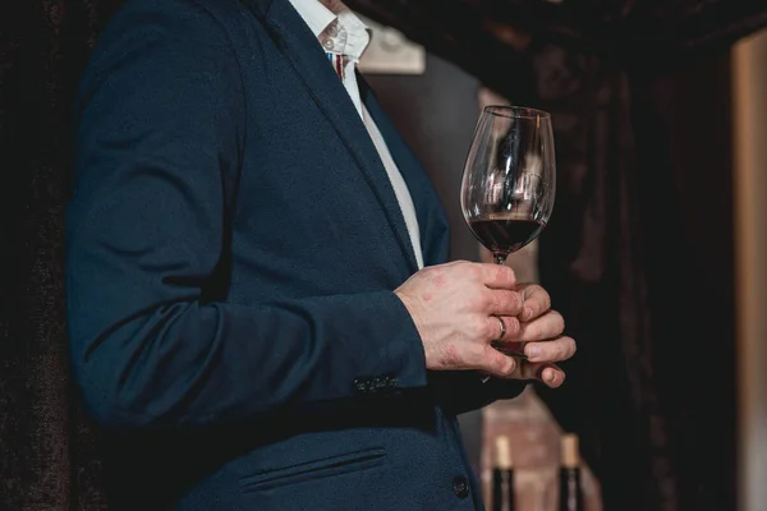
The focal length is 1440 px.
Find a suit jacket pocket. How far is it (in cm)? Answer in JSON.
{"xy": [315, 469], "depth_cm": 125.4}
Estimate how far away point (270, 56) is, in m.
1.29
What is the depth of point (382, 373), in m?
1.24
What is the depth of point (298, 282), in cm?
127.5
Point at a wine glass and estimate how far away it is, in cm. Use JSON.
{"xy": [509, 178], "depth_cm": 133.9}
